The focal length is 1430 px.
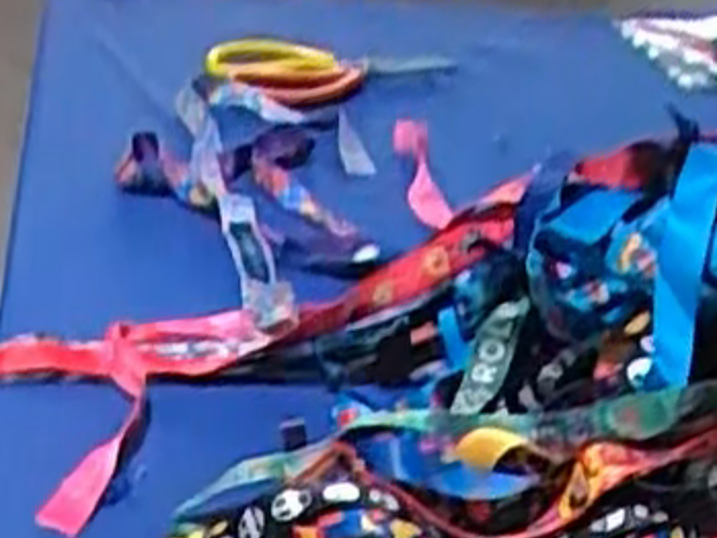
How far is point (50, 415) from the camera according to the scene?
26.29 inches

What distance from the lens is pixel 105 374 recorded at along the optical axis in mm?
698

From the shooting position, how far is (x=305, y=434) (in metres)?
0.63

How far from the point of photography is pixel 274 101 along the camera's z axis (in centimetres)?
103.1

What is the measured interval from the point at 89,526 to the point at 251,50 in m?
0.55

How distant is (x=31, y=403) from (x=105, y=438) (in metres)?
0.05

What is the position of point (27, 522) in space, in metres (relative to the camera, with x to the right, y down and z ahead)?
(-0.139, 0.107, 0.597)

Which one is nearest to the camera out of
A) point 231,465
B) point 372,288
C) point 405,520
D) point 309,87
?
point 405,520

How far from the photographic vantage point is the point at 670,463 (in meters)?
0.56

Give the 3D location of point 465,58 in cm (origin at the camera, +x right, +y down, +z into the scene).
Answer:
(8.8, -17.4, 119.5)

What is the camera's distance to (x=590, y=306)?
2.147ft

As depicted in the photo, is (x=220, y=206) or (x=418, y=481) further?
(x=220, y=206)

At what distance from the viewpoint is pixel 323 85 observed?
1.05 meters

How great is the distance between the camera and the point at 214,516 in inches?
23.57

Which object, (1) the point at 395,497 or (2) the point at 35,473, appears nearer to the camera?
(1) the point at 395,497

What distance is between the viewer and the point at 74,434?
652 millimetres

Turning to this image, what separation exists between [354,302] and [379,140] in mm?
304

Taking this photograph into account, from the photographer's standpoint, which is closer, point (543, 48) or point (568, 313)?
point (568, 313)

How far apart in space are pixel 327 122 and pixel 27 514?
0.48 metres

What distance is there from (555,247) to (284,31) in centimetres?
47.4

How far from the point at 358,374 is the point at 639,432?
176 mm

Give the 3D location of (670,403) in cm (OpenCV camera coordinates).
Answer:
(12.9, 5.6, 59.7)

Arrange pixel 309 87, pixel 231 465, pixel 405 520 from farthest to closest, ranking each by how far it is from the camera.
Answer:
pixel 309 87 > pixel 231 465 > pixel 405 520
